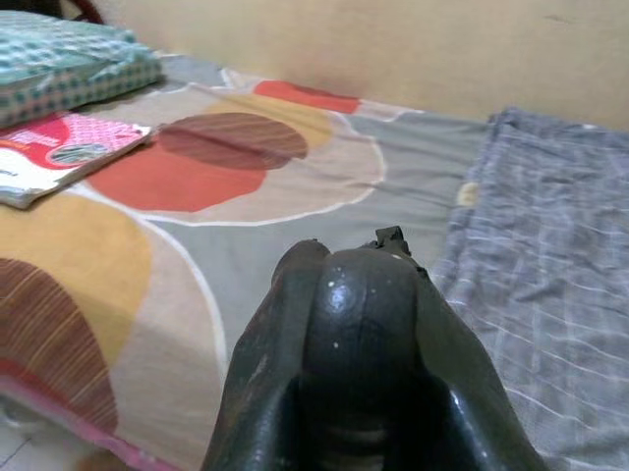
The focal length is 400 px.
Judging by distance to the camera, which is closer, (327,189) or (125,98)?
(327,189)

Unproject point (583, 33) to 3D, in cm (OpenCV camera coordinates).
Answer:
(55.5, -40.7, 84.3)

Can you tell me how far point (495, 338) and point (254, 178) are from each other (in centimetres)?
43.6

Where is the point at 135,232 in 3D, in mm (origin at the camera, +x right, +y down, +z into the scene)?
(-237, 4, 526)

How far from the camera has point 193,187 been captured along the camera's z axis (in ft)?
2.063

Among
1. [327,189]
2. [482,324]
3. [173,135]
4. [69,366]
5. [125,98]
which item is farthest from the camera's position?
[125,98]

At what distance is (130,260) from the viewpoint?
1.594 ft

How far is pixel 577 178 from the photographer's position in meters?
0.733

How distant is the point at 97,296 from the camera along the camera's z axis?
450 millimetres

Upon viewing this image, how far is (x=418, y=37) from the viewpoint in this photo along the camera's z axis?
3.097ft

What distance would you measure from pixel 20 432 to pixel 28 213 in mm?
577

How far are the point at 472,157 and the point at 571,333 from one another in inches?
18.13

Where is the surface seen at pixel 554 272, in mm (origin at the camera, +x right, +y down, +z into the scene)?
(304, 55, 513)

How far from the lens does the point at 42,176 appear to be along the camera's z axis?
58.0 cm

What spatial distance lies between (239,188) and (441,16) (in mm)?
637

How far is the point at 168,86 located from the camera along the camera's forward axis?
0.968 metres

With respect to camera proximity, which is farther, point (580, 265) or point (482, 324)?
point (580, 265)

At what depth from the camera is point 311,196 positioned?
0.650m

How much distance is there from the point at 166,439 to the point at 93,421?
0.398 ft

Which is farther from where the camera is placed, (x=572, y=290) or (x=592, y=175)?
(x=592, y=175)

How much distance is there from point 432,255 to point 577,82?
63.7 centimetres

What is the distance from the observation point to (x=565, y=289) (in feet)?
1.602

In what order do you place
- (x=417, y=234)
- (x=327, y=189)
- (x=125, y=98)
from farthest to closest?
(x=125, y=98)
(x=327, y=189)
(x=417, y=234)
